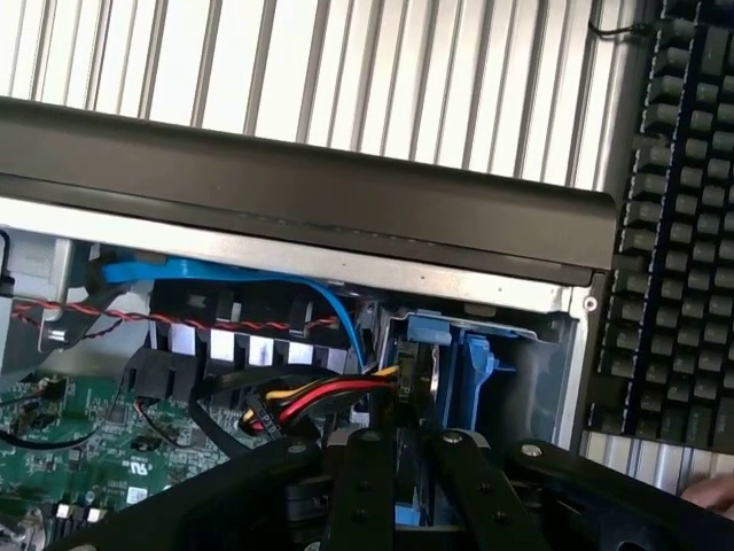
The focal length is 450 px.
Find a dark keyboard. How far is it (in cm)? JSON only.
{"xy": [661, 387], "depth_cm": 30.2}
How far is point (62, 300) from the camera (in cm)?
16.6
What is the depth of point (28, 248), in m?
0.230
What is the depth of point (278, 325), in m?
0.220
